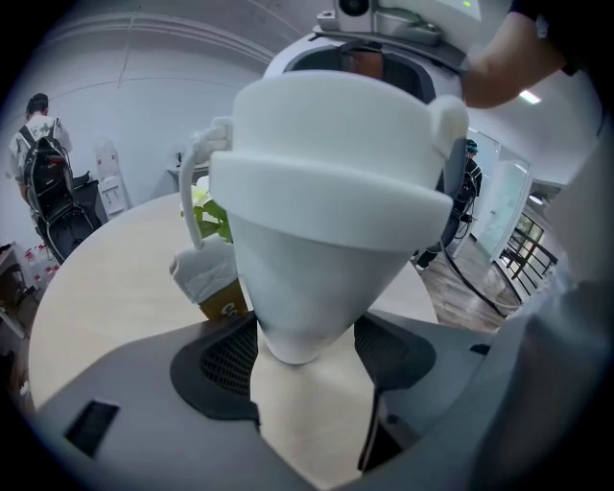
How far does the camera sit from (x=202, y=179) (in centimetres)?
15.1

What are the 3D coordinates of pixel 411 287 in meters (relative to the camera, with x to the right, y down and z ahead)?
(0.200, 0.085, 0.237)

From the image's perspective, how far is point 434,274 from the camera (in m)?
1.478

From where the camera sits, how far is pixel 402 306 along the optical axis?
201 millimetres

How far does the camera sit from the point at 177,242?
263 millimetres

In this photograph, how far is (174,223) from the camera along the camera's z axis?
0.320 metres

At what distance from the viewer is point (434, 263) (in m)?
1.689

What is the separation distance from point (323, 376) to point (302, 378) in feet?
0.074

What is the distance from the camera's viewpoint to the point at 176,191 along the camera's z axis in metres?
1.665

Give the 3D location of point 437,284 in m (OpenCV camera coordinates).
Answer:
(1.559, 0.491, 1.344)

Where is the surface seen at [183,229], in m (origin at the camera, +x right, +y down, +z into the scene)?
(-0.313, -0.035, 0.304)

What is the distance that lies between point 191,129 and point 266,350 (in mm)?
2785

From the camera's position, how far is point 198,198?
0.137 m

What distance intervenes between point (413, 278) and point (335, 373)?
240 millimetres

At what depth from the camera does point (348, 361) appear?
0.446ft
